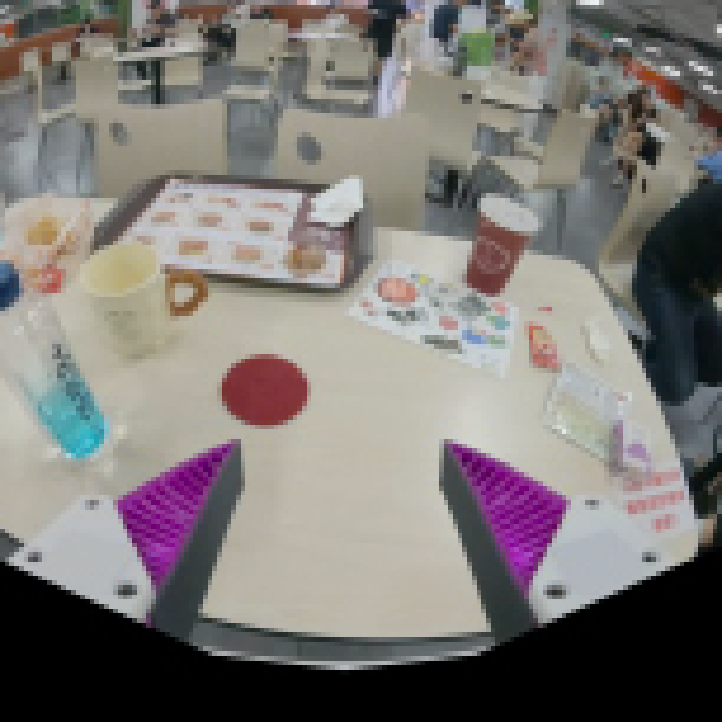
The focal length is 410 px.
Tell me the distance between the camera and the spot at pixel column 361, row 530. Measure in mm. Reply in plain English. The depth is 338mm.
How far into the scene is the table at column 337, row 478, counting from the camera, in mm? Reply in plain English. It's about 369mm away.
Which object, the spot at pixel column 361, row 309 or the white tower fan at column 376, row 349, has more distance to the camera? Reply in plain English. I don't see the white tower fan anywhere in the frame.
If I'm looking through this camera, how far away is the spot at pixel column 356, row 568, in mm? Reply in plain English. Roughly 315mm from the viewpoint.
